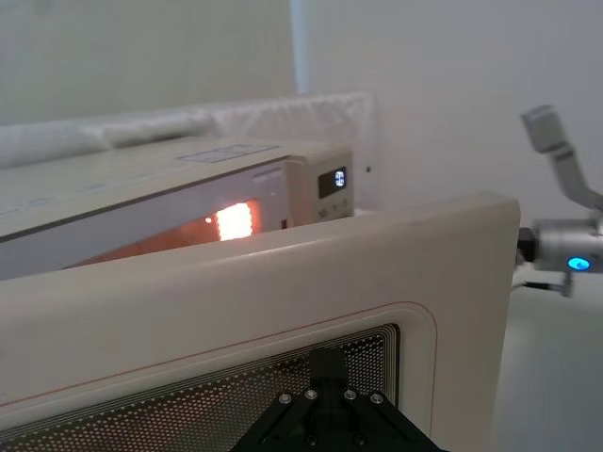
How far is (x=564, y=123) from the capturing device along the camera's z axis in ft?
2.554

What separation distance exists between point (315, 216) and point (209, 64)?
1.765 feet

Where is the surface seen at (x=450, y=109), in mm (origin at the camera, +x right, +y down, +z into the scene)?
(348, -278, 887)

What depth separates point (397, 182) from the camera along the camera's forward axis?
3.341 ft

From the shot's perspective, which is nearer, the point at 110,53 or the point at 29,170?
the point at 29,170

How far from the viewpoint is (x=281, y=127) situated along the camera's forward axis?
746mm

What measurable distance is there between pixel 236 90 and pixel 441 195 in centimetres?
57.0

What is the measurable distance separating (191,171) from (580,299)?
21.90 inches

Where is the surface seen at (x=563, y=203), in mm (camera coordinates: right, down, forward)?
(582, -50, 832)

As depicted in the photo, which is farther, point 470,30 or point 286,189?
point 470,30

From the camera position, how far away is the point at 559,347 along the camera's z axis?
1.488 feet

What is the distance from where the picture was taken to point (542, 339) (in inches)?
18.23

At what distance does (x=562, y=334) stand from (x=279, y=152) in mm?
421

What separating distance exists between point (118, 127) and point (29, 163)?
0.375 feet

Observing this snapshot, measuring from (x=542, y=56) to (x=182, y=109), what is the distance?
28.43 inches

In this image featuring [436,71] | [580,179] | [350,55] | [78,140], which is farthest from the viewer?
[350,55]

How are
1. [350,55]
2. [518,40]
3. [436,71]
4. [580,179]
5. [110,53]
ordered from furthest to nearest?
[350,55], [436,71], [518,40], [110,53], [580,179]

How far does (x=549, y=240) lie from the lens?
37.2 centimetres

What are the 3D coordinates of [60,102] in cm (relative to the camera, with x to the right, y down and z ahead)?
(-35.8, -18.2, 54.3)

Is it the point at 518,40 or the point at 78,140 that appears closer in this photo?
the point at 78,140

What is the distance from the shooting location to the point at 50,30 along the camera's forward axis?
1.697 ft

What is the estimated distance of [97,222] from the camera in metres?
0.217

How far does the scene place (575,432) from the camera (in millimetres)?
358
